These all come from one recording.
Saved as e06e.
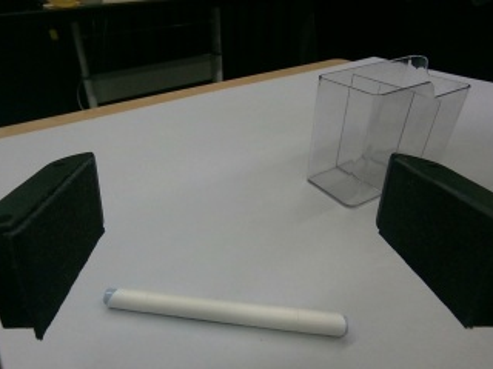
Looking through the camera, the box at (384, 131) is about 27 centimetres away.
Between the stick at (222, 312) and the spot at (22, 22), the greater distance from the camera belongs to the spot at (22, 22).
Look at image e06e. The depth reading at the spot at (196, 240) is 27 centimetres.
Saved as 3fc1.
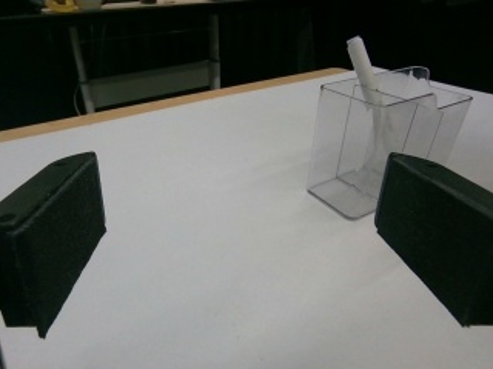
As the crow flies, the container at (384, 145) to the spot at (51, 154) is 37 centimetres.
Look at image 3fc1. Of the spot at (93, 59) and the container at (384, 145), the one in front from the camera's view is the container at (384, 145).
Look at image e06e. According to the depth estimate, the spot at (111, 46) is 193 centimetres from the camera.
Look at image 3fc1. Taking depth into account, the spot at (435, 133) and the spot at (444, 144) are 3 centimetres apart.
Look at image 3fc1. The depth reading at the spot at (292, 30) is 204 centimetres.
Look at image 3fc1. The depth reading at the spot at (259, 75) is 215 centimetres.
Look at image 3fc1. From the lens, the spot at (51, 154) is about 39 centimetres away.
